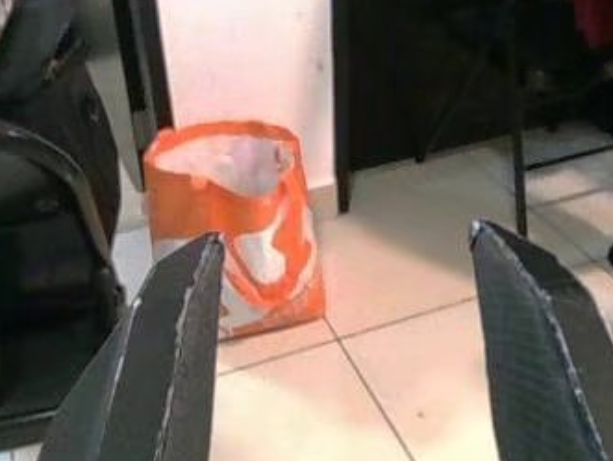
**How far is the surface at 197,165 from me, looking through this camera, in mm? Roughly is fine. Return JSON.**
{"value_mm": 1230}

**Please determine whether the surface at 532,263 is closer to the camera than the surface at 236,163. Return JSON.**
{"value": true}

**What's the range from the camera to the surface at 93,373, in mm? Roughly is fine. Return JSON.**
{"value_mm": 83}

**Find the depth of the surface at 325,60. (in mm) Roughly is fine. Return JSON.**
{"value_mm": 1353}

**Which lies at the greater depth: the surface at 21,100 or the surface at 99,439? Return JSON.**
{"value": "surface at 21,100"}

